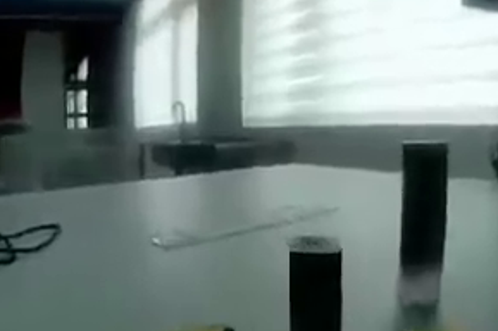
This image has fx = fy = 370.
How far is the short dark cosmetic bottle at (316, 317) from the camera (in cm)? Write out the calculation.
Physical size ~ 2.3 cm
Edge pixels: (290, 317), (342, 317)
Apparent size = 342 - 290 = 52 px
Distance from the camera = focal length * physical size / apparent size = 370 * 2.3 / 52 = 16.4 cm
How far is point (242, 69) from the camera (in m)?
2.264
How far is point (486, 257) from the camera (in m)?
0.335
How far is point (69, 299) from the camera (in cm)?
25.1
